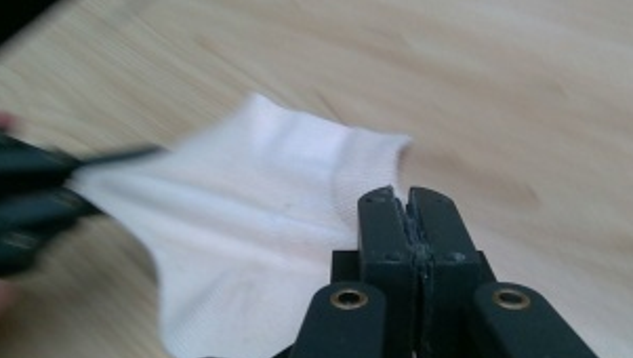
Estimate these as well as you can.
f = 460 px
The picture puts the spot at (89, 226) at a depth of 10.7 inches.
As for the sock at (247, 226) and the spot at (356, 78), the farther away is the spot at (356, 78).
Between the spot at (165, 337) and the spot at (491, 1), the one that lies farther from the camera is the spot at (491, 1).
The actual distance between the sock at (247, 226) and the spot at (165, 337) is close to 2.5 inches.
